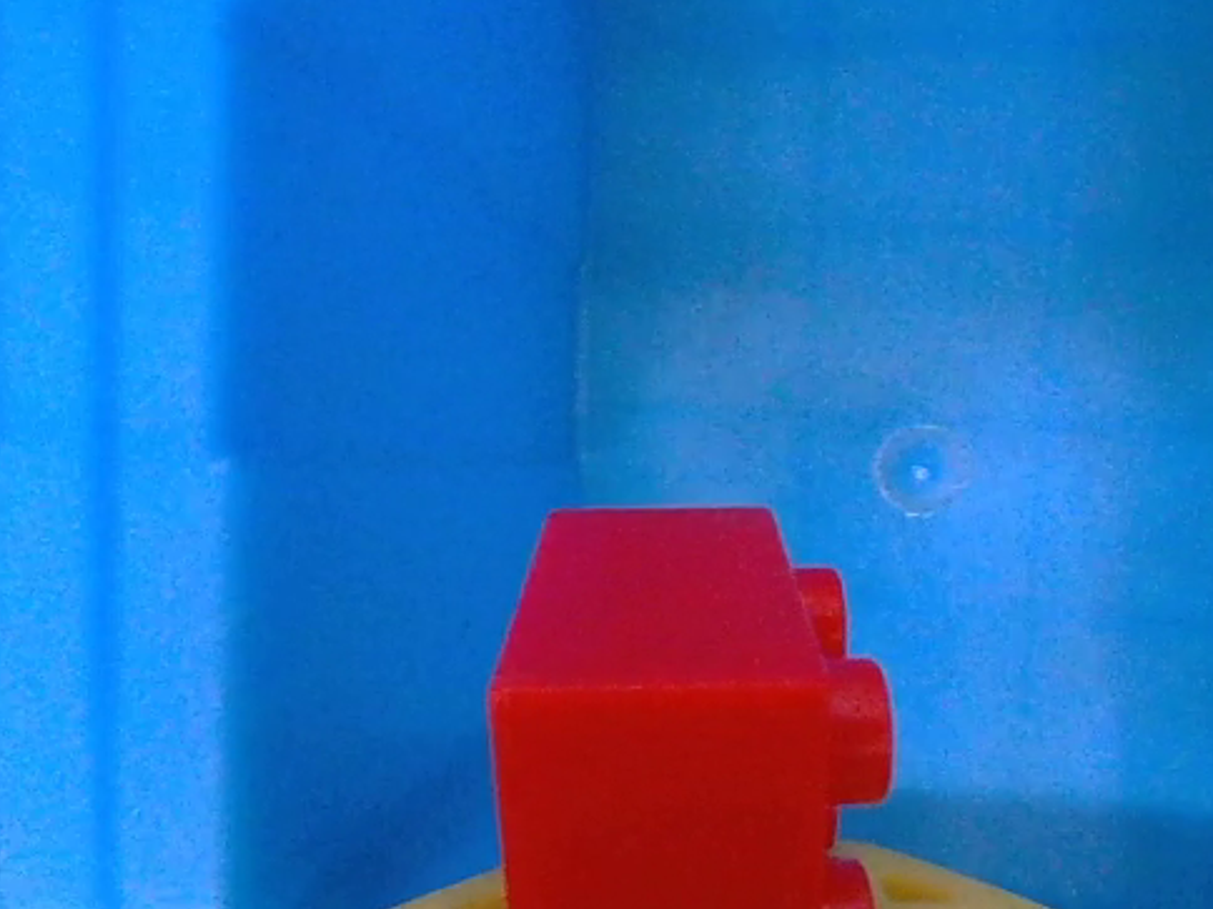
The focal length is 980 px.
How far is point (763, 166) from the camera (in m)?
0.18
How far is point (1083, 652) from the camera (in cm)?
17.4
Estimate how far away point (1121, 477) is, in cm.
17.1
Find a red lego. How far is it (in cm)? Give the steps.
Pixel: (685, 714)
Endpoints: (502, 820), (833, 820)
Apparent span = 833 - 502 = 331 px
True span ≈ 2.0 cm
Distance = focal length · true span / apparent span = 980 · 2.0 / 331 = 5.9 cm
